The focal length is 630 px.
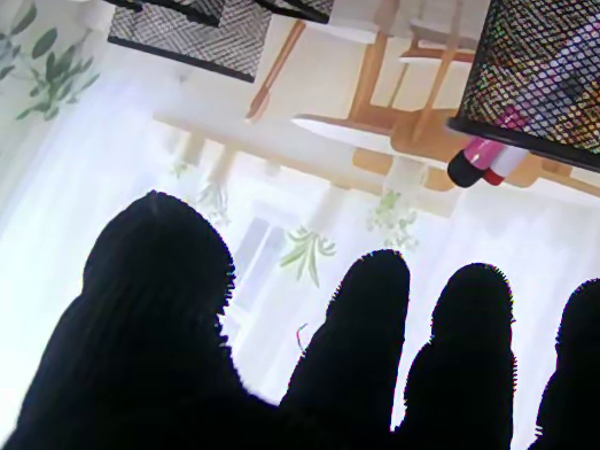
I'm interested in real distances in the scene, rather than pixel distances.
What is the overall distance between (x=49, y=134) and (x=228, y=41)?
2.111 ft

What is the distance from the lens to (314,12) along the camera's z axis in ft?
1.454

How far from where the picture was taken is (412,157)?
2.033ft

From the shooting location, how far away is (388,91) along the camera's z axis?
2.216ft

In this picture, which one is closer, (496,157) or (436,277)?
(496,157)

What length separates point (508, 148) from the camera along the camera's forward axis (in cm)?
28.5

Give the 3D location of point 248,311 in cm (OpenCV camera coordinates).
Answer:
(-5.0, 9.2, 71.1)

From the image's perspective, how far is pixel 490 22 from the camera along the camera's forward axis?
0.859 feet

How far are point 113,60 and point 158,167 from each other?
0.210 m

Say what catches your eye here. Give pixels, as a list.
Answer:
- black mesh pen cup (578, 40)

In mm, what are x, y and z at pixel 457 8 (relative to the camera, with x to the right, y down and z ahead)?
(117, -163, 451)

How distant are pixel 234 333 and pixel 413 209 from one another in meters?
0.247

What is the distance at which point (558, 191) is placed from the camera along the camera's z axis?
20.11 inches

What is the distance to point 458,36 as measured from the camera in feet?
1.791

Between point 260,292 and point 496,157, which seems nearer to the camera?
point 496,157

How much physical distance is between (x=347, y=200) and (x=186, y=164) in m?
0.275

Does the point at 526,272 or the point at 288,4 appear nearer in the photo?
the point at 288,4

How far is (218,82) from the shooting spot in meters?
0.855
